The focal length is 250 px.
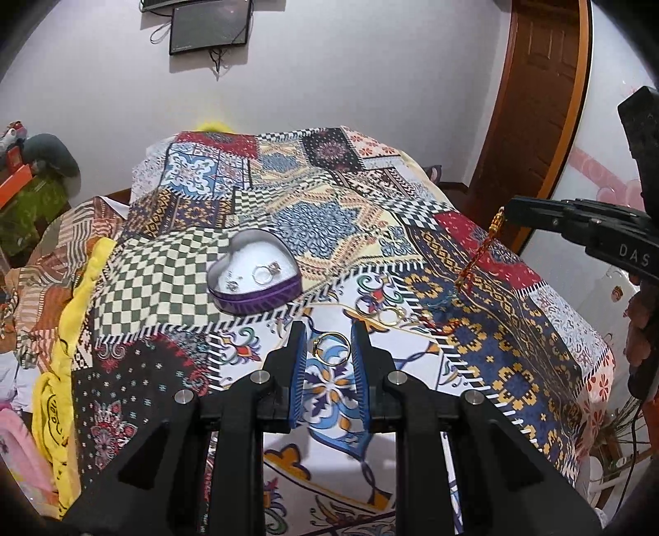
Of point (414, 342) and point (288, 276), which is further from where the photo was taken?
point (288, 276)

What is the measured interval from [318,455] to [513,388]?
0.15 m

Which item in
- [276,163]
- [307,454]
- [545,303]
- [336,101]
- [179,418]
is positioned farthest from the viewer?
[336,101]

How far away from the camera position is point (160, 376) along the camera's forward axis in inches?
6.84

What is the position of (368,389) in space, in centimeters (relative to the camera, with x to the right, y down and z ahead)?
(1.2, 4.0, 7.4)

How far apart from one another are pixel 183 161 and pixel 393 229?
465 millimetres

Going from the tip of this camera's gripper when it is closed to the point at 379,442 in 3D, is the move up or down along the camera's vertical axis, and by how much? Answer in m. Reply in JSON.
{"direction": "down", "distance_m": 0.074}

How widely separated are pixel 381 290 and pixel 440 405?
17.3cm

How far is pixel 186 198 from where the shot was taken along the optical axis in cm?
42.4

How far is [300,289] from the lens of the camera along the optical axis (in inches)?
10.51

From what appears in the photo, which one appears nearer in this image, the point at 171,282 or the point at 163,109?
the point at 171,282

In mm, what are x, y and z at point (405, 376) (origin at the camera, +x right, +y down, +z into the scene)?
(25, 37, 75)

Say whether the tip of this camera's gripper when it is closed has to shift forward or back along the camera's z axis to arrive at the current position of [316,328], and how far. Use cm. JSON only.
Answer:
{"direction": "forward", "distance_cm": 8.6}

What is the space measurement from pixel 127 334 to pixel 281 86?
1356 millimetres

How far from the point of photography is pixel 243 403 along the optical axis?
0.06 metres

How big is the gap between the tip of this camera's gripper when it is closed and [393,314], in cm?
10.5

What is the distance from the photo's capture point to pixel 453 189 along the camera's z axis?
2.02 metres

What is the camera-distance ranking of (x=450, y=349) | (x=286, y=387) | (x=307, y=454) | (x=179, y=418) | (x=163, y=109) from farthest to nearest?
1. (x=163, y=109)
2. (x=450, y=349)
3. (x=307, y=454)
4. (x=286, y=387)
5. (x=179, y=418)

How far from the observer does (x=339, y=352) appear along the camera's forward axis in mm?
188

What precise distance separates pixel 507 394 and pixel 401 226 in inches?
9.62

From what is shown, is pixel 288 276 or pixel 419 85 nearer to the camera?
pixel 288 276

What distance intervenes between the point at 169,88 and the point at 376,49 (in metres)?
1.16

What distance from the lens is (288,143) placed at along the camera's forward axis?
72.8 centimetres

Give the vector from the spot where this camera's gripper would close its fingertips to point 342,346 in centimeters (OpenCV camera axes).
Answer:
(1.0, 2.8, 6.1)

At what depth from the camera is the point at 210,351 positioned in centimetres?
21.3

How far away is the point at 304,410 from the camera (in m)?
0.15

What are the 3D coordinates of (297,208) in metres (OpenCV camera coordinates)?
(-0.049, -0.086, 0.378)
